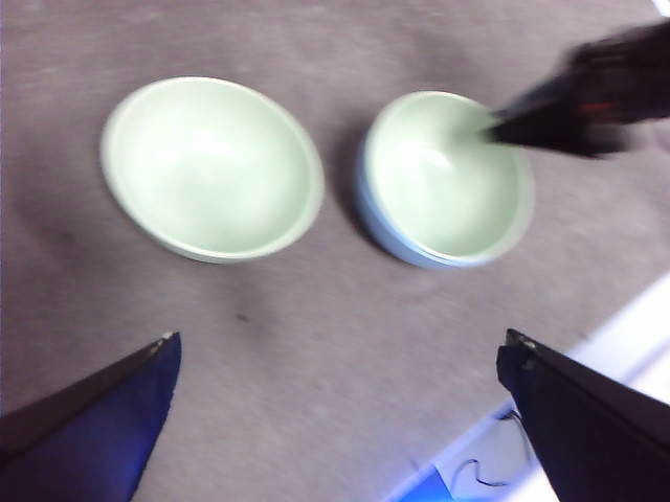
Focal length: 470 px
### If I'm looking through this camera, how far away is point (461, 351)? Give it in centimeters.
39.6 cm

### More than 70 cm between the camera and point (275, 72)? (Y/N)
N

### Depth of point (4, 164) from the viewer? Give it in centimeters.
32.1 cm

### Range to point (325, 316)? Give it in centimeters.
36.3 cm

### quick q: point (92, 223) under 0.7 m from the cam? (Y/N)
Y

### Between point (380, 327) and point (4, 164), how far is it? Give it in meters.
0.289 m

